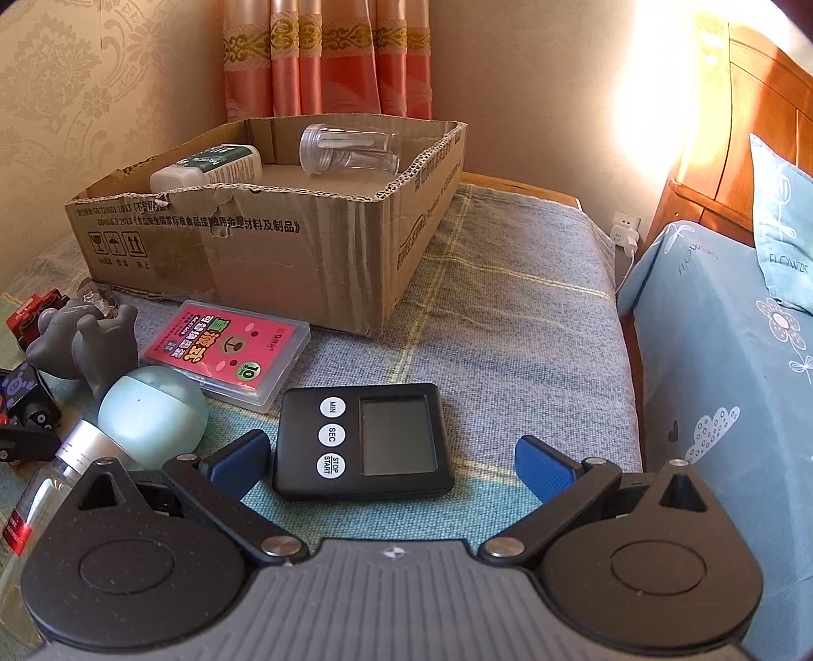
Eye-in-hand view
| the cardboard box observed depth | 15.9cm. |
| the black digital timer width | 6.8cm. |
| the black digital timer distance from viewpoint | 14.6cm. |
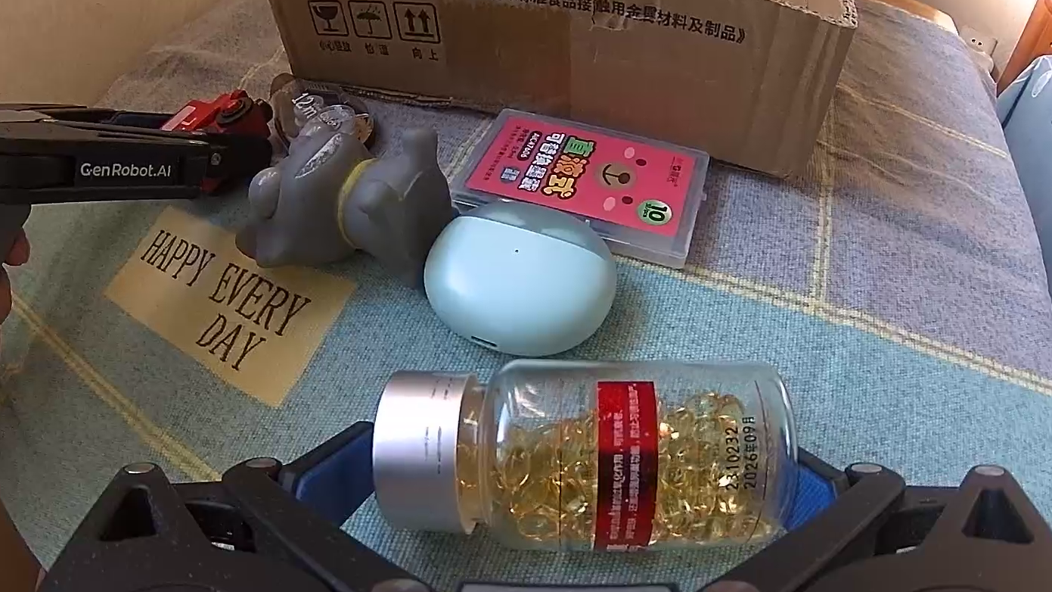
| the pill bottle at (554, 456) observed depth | 10.7cm. |
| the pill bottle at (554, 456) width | 4.1cm. |
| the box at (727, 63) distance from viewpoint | 17.8cm. |
